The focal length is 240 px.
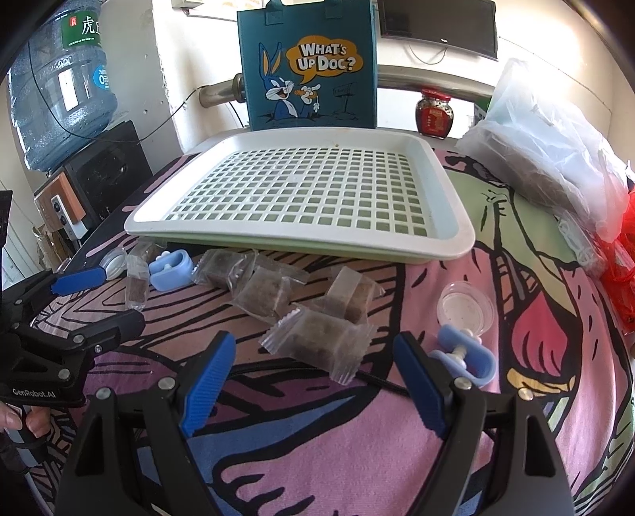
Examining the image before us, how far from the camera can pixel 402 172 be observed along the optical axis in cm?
25.7

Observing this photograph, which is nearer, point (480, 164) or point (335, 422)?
point (335, 422)

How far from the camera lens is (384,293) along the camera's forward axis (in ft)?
0.52

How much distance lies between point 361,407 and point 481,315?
0.328 feet

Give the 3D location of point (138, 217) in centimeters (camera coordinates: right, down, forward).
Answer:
(-18.4, -5.3, 20.3)

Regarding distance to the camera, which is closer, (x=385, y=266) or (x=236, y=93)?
(x=385, y=266)

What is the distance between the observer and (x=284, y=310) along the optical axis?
5.99 inches

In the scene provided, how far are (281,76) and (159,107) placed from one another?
0.29 m

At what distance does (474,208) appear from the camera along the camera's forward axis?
21.9cm

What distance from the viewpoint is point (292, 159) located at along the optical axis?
0.974ft

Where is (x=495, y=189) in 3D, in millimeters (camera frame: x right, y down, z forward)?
(242, -105, 248)

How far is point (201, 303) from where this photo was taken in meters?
0.16

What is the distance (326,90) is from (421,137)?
21.0cm

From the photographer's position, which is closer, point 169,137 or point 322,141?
point 322,141

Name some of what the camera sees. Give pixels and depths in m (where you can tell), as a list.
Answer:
- red-labelled jar [434,112]: 0.366 m
- wrapped block [318,337]: 0.124 m
- black cable [380,381]
- water bottle [59,87]
- white grid tray [301,242]: 0.148 m

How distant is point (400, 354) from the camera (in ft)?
0.33

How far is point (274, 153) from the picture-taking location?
1.054ft

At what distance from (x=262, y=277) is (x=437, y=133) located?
0.47 m
